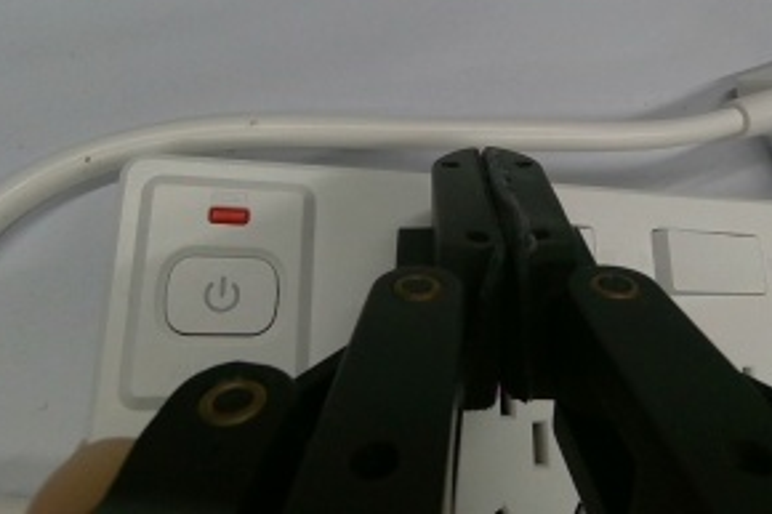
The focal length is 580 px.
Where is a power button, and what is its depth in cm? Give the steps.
Position in the image: (219, 302)
Edge pixels: (166, 295), (278, 295)
Size in the image = 278 - 166 = 112 px
Real size ~ 1.8 cm
Distance = focal length * real size / size in the image = 580 * 1.8 / 112 = 9.3 cm
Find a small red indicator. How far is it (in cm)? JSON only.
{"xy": [224, 214], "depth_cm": 10.1}
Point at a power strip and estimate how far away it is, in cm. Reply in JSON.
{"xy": [256, 246], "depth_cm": 10.1}
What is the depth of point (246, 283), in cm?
9.9
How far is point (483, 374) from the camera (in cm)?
8.0
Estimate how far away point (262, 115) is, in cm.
12.8
